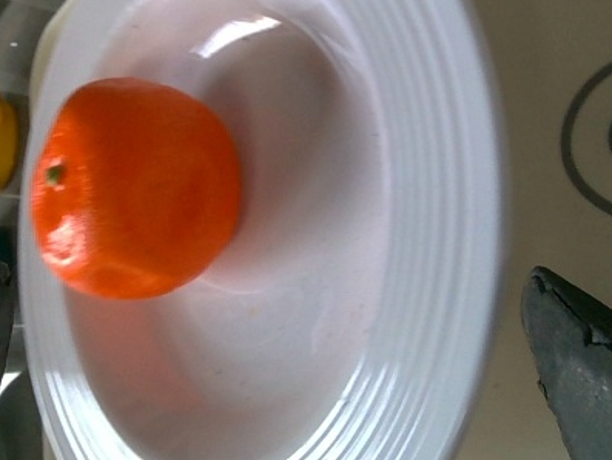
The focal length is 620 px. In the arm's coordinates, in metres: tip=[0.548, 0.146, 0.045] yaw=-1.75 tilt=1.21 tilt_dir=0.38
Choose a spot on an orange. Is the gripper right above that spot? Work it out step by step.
Orange: at (136, 181)
Spot straight below the gripper: (424, 307)
Error right in the picture: about -0.070 m
Error up in the picture: about 0.040 m
Picture right, in the arm's axes = (cos(yaw), sin(yaw)) = (cos(-1.75), sin(-1.75)) = (-0.178, -0.984)
Picture up, in the arm's axes = (-sin(yaw), cos(yaw)) = (0.984, -0.178)
Move = error right * picture right + error up * picture up = -0.070 * (-0.178, -0.984) + 0.040 * (0.984, -0.178) = (0.052, 0.062) m
New position = tip + move = (0.548, 0.146) + (0.052, 0.062) = (0.600, 0.208) m
Length of the move = sqrt(0.052^2 + 0.062^2) = 0.081 m
Lined up (within 0.02 m)? 0.081 >= 0.02, so no
